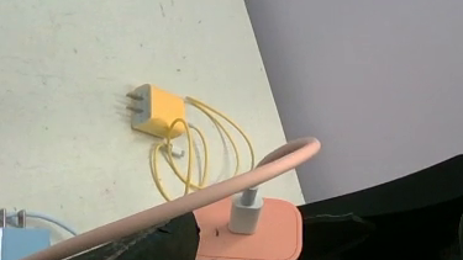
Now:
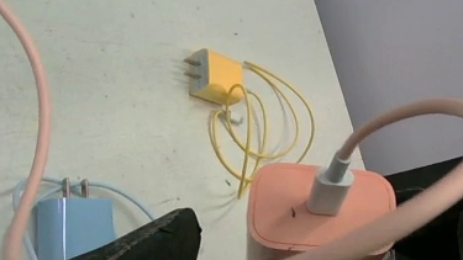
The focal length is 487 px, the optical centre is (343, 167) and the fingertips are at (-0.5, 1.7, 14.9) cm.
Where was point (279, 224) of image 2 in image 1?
[204, 241]
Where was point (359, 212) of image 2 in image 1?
[272, 232]
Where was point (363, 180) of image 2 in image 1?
[274, 205]
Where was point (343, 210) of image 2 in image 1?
[258, 229]
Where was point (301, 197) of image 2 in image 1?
[223, 219]
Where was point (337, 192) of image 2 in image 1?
[251, 214]
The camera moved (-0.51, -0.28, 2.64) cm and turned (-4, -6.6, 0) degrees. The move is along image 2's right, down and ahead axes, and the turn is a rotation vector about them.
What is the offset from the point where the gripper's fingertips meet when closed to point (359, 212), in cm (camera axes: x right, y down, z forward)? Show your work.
Match in image 1: (272, 232)
Lens distortion: too large to triangulate
Depth ≈ 14.2 cm
Right of the camera = (x − centre x) × depth ÷ focal length = (359 − 343) × 14.2 ÷ 487 = 0.5 cm
Down from the camera = (y − centre y) × depth ÷ focal length = (212 − 167) × 14.2 ÷ 487 = 1.3 cm
Offset = (right, down, depth) − fingertips = (0.5, 1.3, 14.2) − (-0.5, 1.7, 14.9) = (1.0, -0.4, -0.7) cm
Between the fingers? yes
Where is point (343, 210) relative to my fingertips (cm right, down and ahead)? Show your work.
Match in image 1: (258, 229)
Lens distortion: too large to triangulate
Depth ≈ 14.1 cm
Right of the camera = (x − centre x) × depth ÷ focal length = (343 − 343) × 14.1 ÷ 487 = 0.0 cm
Down from the camera = (y − centre y) × depth ÷ focal length = (210 − 167) × 14.1 ÷ 487 = 1.2 cm
Offset = (right, down, depth) − fingertips = (0.0, 1.2, 14.1) − (-0.5, 1.7, 14.9) = (0.5, -0.5, -0.8) cm
Between the fingers? yes
